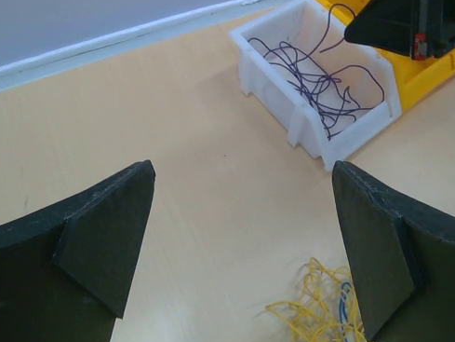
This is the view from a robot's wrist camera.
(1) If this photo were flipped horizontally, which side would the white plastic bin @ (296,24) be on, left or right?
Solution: Left
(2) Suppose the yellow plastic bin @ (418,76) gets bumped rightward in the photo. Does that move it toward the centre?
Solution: No
